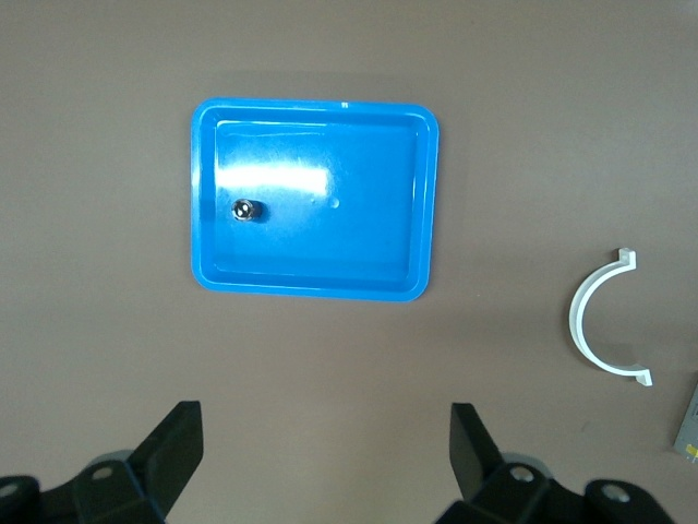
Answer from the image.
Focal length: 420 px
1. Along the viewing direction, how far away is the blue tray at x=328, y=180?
It's about 59.9 cm away.
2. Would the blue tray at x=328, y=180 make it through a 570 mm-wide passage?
Yes.
